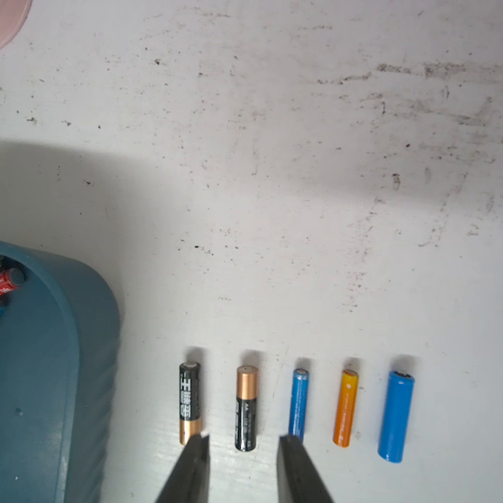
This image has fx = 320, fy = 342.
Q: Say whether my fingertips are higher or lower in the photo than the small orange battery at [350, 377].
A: Lower
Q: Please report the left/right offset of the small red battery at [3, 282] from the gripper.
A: Left by 6.2 inches
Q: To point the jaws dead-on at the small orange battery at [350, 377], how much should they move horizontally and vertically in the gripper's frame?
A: Right by 2.7 inches, down by 2.1 inches
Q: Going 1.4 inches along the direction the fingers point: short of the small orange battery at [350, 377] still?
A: Yes
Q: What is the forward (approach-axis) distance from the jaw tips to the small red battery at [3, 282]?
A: About 5.0 inches
